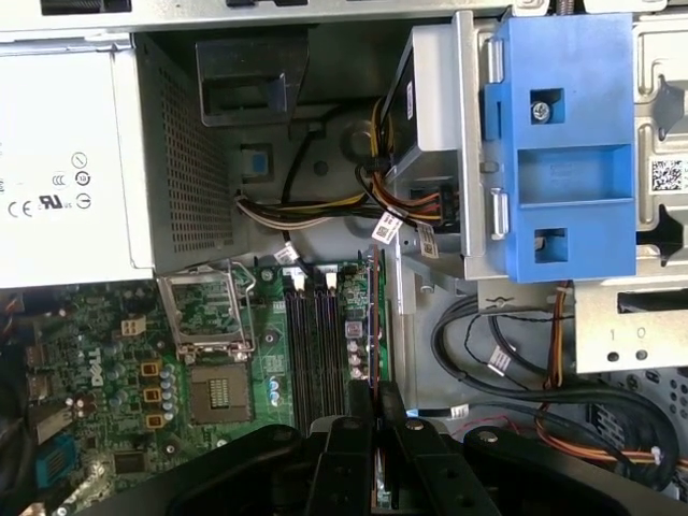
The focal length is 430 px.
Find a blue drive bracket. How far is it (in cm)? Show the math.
Pixel: (560, 108)
Opposite edges: (494, 150), (634, 147)
Span in the image = √((634 - 494)² + (150 - 147)²) = 140 px
Physical span ≈ 4.3 cm
Depth = focal length · physical span / span in the image = 430 · 4.3 / 140 = 13.2 cm
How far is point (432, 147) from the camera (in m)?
0.141
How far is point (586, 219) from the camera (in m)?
0.134
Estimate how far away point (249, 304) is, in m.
0.278
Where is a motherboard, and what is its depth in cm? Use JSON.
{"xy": [127, 407], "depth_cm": 29.4}
